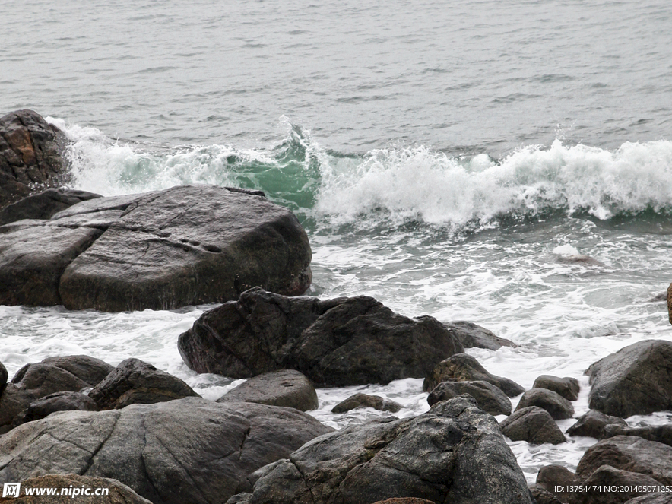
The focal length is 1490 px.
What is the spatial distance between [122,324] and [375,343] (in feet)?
12.8

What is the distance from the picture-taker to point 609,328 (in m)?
14.6

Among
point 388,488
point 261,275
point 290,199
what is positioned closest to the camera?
point 388,488

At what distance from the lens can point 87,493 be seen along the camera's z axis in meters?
6.11

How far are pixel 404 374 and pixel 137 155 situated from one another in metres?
17.8

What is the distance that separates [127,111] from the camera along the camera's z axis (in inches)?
1554

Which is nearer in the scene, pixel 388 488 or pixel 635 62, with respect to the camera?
pixel 388 488

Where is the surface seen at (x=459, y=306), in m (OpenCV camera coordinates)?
(1.38, 0.61, 16.69)

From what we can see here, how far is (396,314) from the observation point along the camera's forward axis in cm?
1315

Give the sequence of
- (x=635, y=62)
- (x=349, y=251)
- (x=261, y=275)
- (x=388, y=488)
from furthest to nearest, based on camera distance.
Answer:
(x=635, y=62), (x=349, y=251), (x=261, y=275), (x=388, y=488)

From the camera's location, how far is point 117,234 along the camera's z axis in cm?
1764

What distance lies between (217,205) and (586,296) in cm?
485

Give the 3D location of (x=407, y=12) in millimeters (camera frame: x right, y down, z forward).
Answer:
(2574, -8579, 53404)

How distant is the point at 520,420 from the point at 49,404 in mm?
3137

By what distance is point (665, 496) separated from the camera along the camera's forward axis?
6.86 metres

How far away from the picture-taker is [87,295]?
16.4m

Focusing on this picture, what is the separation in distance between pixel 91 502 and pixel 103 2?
58867 mm

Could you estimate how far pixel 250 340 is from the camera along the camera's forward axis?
42.5ft

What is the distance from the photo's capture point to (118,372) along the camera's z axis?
10.8 m

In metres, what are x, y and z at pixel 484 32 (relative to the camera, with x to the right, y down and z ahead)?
(4.73, -6.99, 47.40)

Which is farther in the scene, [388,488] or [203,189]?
[203,189]

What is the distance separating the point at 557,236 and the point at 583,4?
2923 centimetres

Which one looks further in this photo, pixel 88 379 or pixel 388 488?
pixel 88 379
